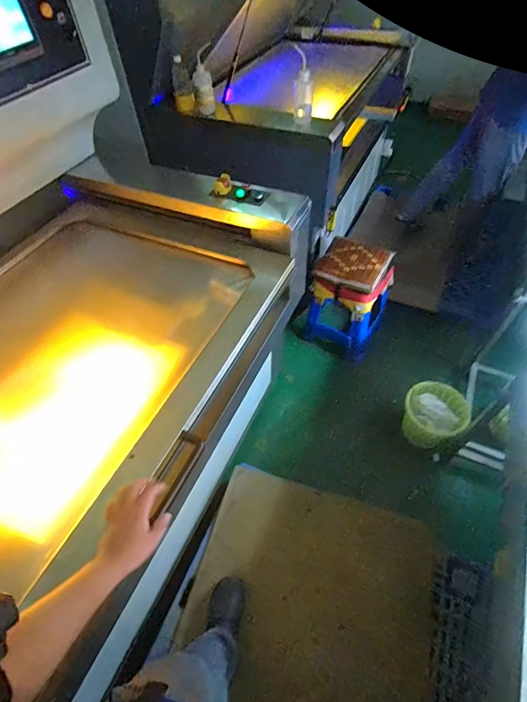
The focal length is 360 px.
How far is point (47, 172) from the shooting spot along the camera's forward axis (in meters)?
1.20

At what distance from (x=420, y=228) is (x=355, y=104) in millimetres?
911

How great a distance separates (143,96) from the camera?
1.67m

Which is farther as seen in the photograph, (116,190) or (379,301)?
(379,301)

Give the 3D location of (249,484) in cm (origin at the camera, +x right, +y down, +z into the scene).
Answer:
(-5.8, 53.8, 146.7)

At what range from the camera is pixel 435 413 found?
1.59 m

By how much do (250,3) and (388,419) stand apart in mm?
1878

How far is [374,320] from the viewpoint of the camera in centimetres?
197.6

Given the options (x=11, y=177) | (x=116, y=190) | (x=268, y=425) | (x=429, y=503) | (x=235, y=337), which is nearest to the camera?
(x=235, y=337)

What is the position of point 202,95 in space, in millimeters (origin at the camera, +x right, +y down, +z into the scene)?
(-257, -1085, 1549)

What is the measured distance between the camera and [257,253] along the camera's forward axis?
1148mm

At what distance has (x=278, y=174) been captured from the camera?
5.297 feet

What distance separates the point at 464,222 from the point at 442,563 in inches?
69.72

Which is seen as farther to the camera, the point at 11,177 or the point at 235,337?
the point at 11,177

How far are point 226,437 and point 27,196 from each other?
3.658 feet

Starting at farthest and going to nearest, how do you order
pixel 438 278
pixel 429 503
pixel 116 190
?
pixel 438 278, pixel 429 503, pixel 116 190

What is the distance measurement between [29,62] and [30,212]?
472 mm

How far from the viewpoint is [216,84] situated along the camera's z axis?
163.2 centimetres

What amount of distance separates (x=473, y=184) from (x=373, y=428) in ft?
4.75

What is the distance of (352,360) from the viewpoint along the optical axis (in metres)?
1.97

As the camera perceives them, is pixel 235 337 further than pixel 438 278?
No

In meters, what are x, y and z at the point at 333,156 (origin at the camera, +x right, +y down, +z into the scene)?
(0.291, -0.813, 1.524)

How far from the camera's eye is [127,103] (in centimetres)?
167.2
